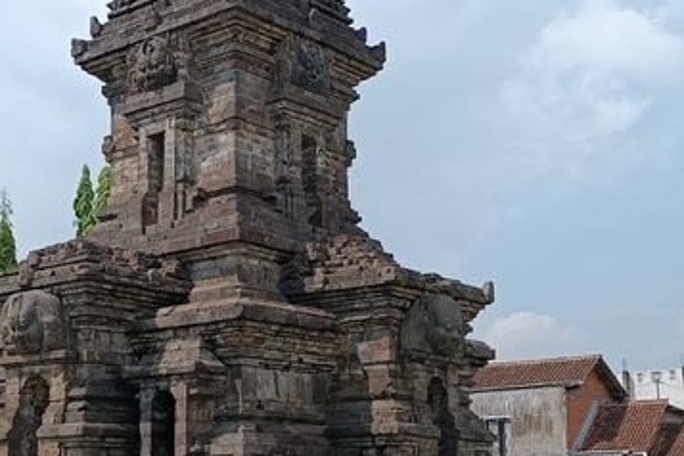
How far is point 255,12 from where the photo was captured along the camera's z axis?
21.0 meters

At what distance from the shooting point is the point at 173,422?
18217 mm

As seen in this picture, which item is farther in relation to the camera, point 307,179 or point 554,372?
point 554,372

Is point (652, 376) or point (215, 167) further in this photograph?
point (652, 376)

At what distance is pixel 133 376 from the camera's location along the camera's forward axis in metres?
18.4

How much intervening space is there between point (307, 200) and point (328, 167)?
2.94 feet

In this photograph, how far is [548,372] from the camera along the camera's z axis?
41.0 meters

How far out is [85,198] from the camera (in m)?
39.0

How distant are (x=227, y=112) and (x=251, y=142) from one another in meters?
0.68

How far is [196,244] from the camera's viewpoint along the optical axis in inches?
782

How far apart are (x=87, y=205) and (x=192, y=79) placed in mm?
18456

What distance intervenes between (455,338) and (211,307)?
3997 millimetres

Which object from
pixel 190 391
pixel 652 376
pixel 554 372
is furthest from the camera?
pixel 652 376

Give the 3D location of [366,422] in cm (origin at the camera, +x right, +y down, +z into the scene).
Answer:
(39, 303, 1866)

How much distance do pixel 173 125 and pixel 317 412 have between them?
5864 millimetres

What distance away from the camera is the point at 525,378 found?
135 feet

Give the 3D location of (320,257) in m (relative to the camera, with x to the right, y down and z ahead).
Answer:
(-0.35, 0.50, 20.00)

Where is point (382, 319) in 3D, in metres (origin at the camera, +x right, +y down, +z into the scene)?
(0.64, 1.45, 19.13)

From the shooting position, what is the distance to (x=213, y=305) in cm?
1811

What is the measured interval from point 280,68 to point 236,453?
25.0 feet

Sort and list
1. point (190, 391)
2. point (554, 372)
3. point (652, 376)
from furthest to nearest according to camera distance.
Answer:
point (652, 376)
point (554, 372)
point (190, 391)

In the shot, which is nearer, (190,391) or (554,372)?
(190,391)

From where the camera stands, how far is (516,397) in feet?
130
